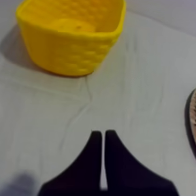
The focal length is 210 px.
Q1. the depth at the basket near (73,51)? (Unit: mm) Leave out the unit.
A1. 343

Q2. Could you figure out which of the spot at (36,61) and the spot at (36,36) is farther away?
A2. spot at (36,61)

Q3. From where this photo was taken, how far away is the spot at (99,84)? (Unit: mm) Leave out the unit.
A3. 420

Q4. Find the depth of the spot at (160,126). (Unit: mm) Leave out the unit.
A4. 381

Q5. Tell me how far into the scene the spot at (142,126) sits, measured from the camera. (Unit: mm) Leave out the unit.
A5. 372

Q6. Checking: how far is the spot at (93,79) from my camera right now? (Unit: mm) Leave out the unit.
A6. 426

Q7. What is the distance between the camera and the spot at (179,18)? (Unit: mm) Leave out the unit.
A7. 625

